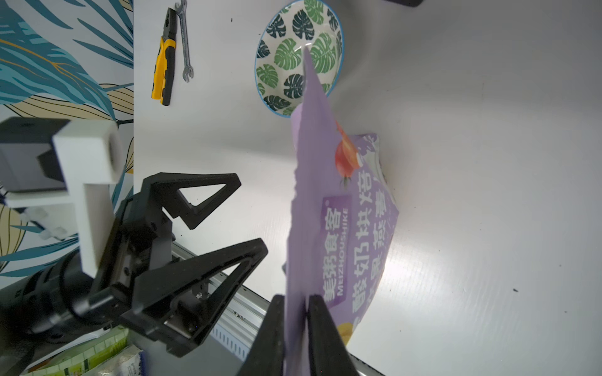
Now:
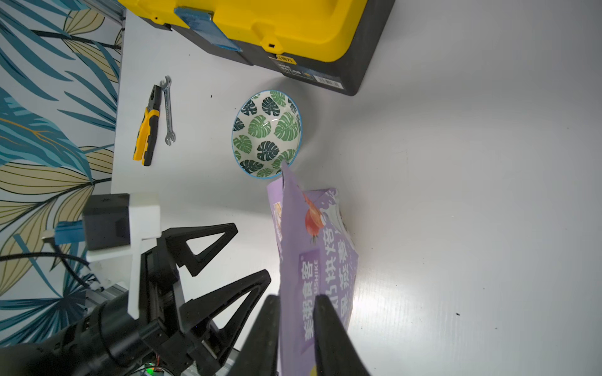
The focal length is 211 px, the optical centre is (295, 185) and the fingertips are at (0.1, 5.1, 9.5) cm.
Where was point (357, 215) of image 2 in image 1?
[399, 167]
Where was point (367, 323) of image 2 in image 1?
[398, 287]
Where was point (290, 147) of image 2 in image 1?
[324, 81]
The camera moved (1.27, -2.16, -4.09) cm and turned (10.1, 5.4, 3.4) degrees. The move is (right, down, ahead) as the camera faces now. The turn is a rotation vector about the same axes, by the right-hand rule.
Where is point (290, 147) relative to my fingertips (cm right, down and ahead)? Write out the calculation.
In image 1: (324, 81)
Lens distortion: small, but non-square pixels can throw off triangulation
Depth ~ 34.3 cm
Right of the camera ~ -0.9 cm
Down from the camera ~ -5.6 cm
Offset = (right, down, depth) - fingertips = (-0.9, -5.6, 34.3) - (0.1, 5.1, 9.5) = (-1.0, -10.7, 24.8) cm
If I closed now, would that point be between the fingertips? no
